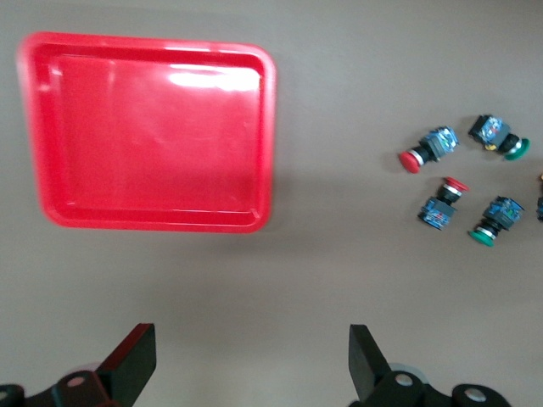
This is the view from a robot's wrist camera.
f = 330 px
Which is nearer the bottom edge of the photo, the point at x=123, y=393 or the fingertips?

The point at x=123, y=393 is closer to the bottom edge than the fingertips.

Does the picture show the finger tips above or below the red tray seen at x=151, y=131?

The finger tips appear below the red tray seen at x=151, y=131 in the picture.

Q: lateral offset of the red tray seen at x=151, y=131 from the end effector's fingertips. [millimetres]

170 millimetres to the left.

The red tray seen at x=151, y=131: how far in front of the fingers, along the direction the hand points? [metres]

Close to 0.330 metres.

